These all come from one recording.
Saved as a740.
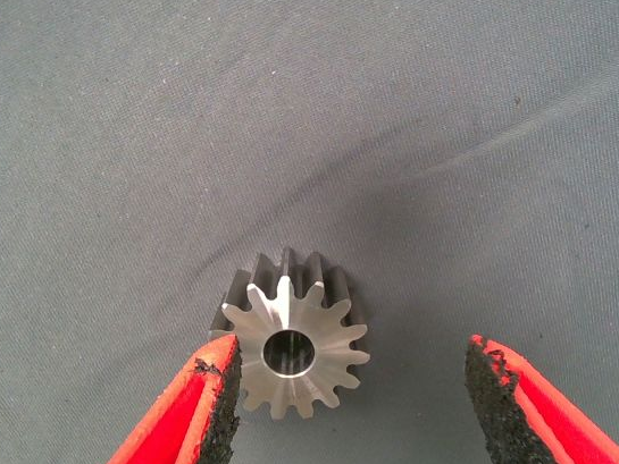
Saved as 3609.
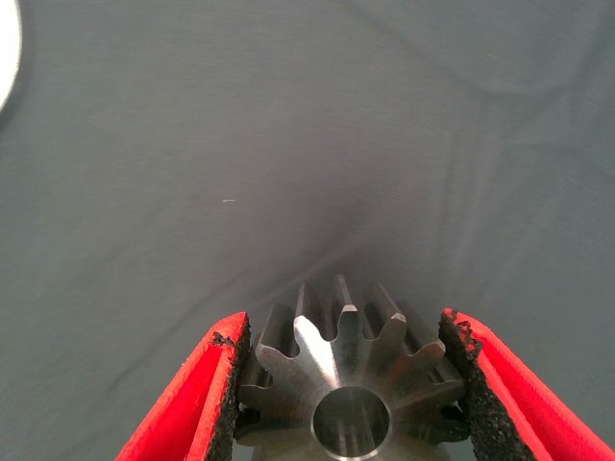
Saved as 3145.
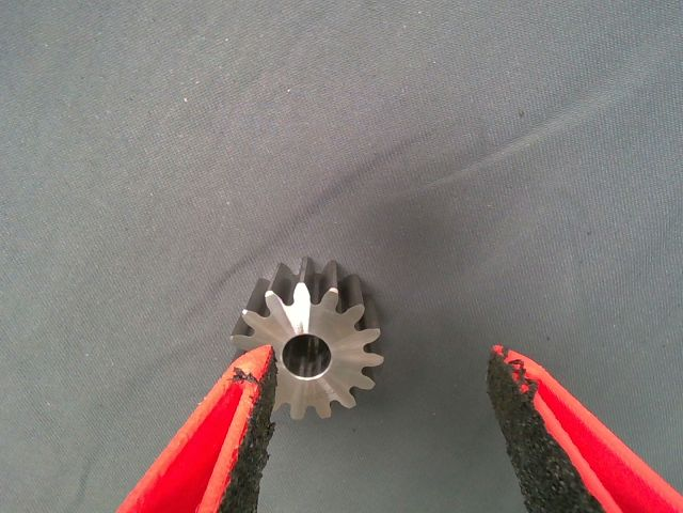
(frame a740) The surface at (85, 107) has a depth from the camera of 0.140 m.
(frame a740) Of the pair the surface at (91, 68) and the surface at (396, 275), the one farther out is the surface at (396, 275).
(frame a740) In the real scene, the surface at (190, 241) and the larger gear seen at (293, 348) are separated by 0.052 m, point to point.
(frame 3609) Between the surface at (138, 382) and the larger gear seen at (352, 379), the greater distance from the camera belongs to the surface at (138, 382).
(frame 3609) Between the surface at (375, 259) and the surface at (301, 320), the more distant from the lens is the surface at (375, 259).
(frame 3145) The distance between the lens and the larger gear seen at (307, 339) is 0.141 m.
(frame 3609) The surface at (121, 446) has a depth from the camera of 0.197 m.
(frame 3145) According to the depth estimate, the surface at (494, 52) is 0.134 m from the camera.
